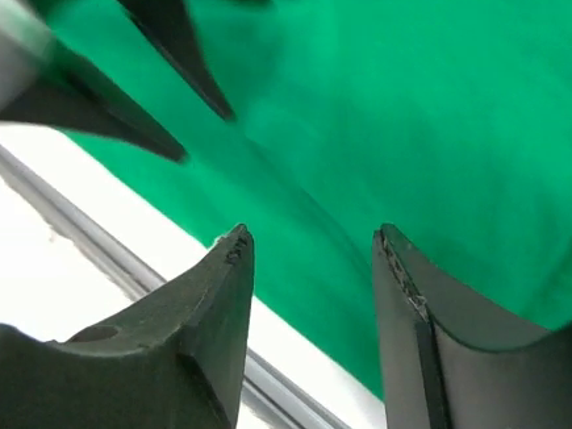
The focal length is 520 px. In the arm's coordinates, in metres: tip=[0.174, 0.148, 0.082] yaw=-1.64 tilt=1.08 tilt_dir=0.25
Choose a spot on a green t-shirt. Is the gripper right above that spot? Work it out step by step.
Green t-shirt: pixel (471, 53)
Going straight down, the gripper lands at: (415, 234)
Error right in the image ≈ 0.030 m
Error up in the image ≈ 0.076 m
Image right, in the arm's axes = (cos(yaw), sin(yaw)) = (cos(-1.64), sin(-1.64)) = (-0.069, -0.998)
Image up, in the arm's axes = (-sin(yaw), cos(yaw)) = (0.998, -0.069)
Move = error right × image right + error up × image up = 0.030 × (-0.069, -0.998) + 0.076 × (0.998, -0.069) = (0.074, -0.035) m
New position = tip + move = (0.174, 0.148) + (0.074, -0.035) = (0.248, 0.113) m
Length of the move = √(0.074² + (-0.035)²) = 0.082 m
Lined up (within 0.02 m)? 0.082 ≥ 0.02, so no
